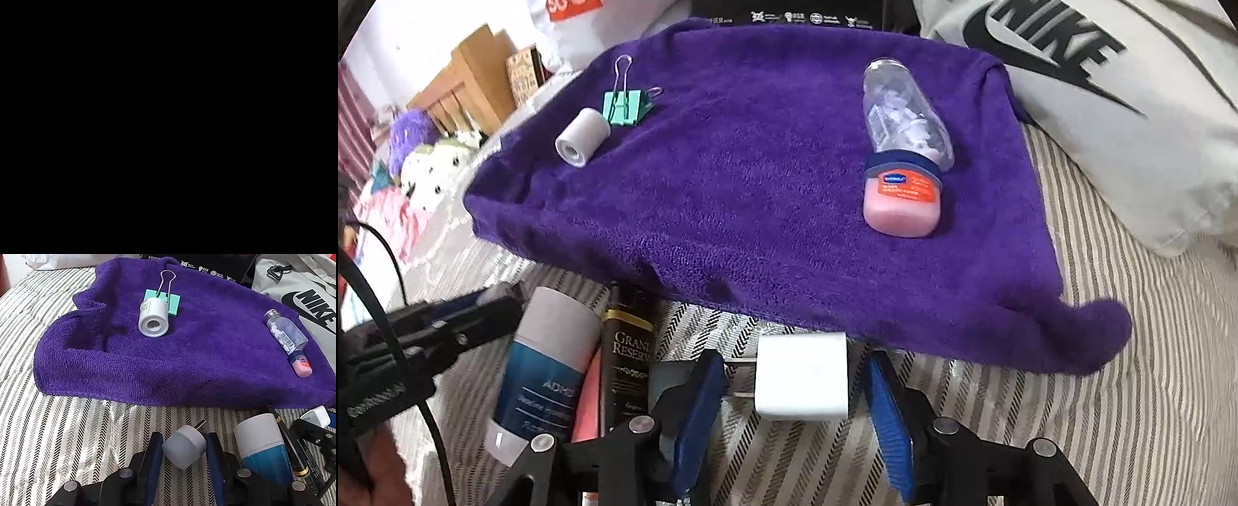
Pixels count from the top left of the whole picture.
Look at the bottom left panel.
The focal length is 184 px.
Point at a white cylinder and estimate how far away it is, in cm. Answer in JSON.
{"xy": [154, 319], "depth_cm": 15.9}
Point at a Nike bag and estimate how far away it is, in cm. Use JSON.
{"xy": [322, 309], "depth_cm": 25.7}
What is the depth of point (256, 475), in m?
0.07
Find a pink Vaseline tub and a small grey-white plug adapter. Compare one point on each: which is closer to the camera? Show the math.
Pink Vaseline tub: pixel (302, 366), depth ≈ 21.5 cm
Small grey-white plug adapter: pixel (185, 447), depth ≈ 10.5 cm
Depths: 10.5 < 21.5
Closer to the camera: small grey-white plug adapter
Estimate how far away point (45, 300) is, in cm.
17.1
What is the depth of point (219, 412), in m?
0.16
